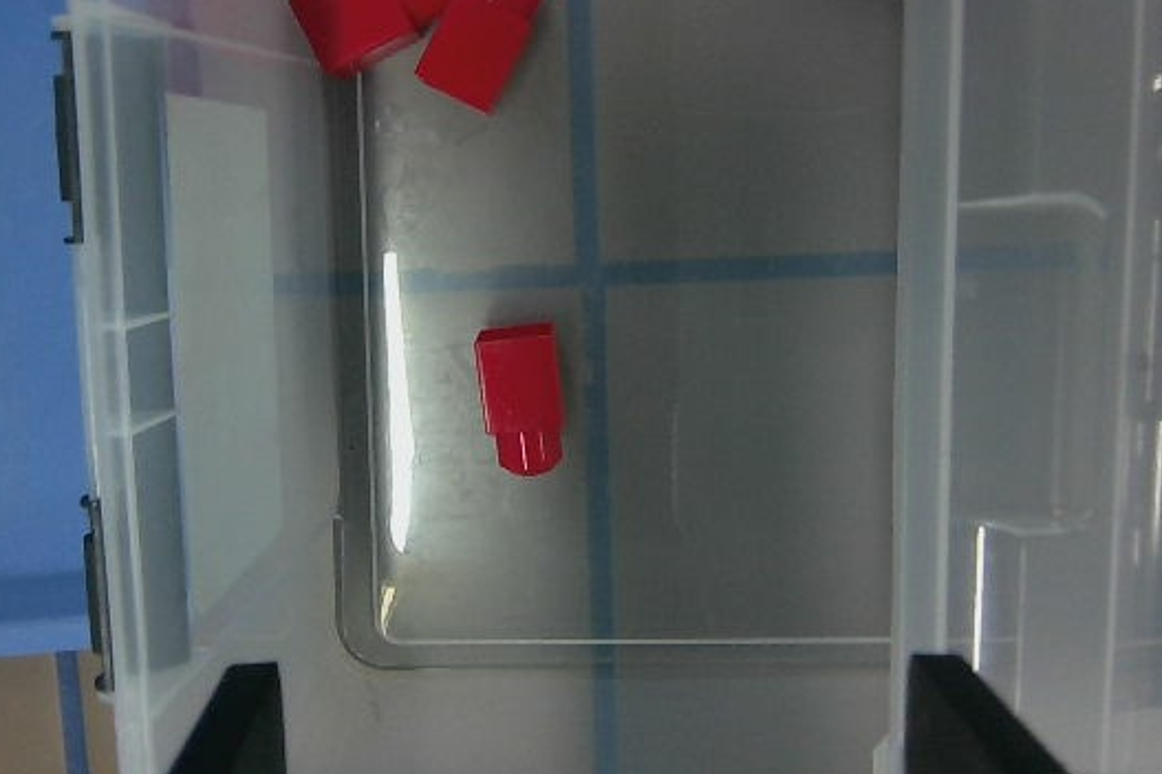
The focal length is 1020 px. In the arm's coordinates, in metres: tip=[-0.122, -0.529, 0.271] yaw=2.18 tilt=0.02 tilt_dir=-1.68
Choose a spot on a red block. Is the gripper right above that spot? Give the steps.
Red block: at (519, 375)
Going straight down, the gripper lands at: (555, 400)
Offset right in the picture ≈ -0.014 m
Offset up in the picture ≈ 0.010 m
Picture right, in the arm's axes = (cos(yaw), sin(yaw)) = (cos(2.18), sin(2.18)) = (-0.572, 0.820)
Picture up, in the arm's axes = (-sin(yaw), cos(yaw)) = (-0.820, -0.572)
Move = offset right * picture right + offset up * picture up = -0.014 * (-0.572, 0.820) + 0.010 * (-0.820, -0.572) = (0.000, -0.017) m
New position = tip + move = (-0.122, -0.529) + (0.000, -0.017) = (-0.122, -0.546) m
Distance to move = sqrt(0.000^2 + (-0.017)^2) = 0.017 m
Lined up (within 0.02 m)? 0.017 < 0.02, so yes
